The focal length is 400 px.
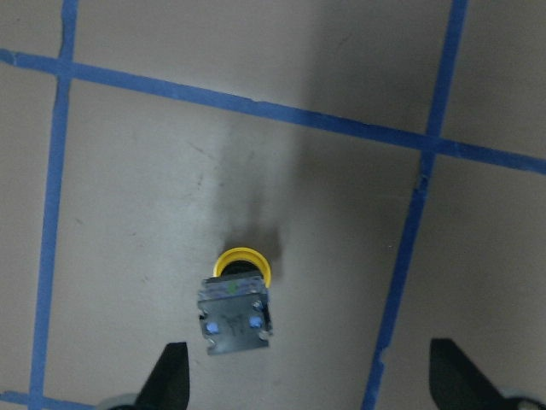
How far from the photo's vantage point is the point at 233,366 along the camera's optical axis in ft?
0.914

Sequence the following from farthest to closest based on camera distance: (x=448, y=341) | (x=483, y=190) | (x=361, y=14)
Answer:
(x=483, y=190)
(x=361, y=14)
(x=448, y=341)

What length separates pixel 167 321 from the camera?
271 millimetres

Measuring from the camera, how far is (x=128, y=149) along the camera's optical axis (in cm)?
24.7

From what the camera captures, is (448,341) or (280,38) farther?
(280,38)

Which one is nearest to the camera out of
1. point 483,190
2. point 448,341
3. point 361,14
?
point 448,341

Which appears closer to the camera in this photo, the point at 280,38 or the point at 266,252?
the point at 280,38

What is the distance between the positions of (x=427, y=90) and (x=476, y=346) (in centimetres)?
18.0

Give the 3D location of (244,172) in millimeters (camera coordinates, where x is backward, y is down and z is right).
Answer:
(-253, -20, -22)

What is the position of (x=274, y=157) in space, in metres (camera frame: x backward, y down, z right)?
(-0.252, -0.029, -0.003)

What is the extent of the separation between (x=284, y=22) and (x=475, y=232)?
181 mm

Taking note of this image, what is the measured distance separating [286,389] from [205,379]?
57mm

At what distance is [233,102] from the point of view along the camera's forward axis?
0.819ft

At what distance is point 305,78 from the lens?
0.243 meters

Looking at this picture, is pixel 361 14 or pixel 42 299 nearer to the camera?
pixel 361 14

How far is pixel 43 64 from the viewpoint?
9.46 inches

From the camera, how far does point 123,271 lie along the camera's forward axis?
0.262 meters

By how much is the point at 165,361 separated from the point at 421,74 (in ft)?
0.706

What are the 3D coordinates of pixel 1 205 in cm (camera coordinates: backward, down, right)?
(-25.2, 0.1, -17.7)

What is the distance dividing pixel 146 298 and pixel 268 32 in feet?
0.611

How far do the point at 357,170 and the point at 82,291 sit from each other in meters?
0.197

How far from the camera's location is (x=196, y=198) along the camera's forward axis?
0.256 m

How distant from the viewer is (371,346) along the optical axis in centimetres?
27.9
